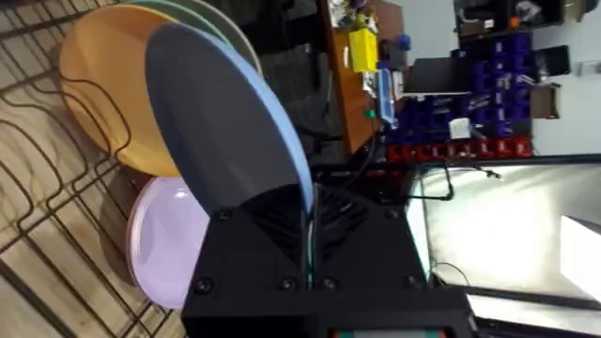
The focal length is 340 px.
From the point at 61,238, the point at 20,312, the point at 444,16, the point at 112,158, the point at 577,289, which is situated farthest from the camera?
the point at 444,16

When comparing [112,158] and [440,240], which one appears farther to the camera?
[440,240]

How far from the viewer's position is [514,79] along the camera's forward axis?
9.150 feet

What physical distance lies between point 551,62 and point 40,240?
11.089 ft

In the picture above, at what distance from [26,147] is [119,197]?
0.342 ft

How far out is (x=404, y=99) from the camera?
2.227m

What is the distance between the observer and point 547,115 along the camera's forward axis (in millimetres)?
2756

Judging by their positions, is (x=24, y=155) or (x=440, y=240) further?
(x=440, y=240)

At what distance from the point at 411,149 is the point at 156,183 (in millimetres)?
3084

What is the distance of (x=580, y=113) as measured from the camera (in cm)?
277.2

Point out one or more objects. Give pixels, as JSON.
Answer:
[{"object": "black wire rack", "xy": [56, 196]}]

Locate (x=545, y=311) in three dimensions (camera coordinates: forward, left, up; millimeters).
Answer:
(2002, -1406, -862)

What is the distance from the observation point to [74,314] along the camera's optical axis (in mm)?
346

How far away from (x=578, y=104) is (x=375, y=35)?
225.2 cm

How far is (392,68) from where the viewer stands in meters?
1.854

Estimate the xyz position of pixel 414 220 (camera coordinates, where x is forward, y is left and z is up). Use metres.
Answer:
(1.924, -0.616, -0.314)

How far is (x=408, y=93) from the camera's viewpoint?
78.44 inches

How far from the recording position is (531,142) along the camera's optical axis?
2955 mm
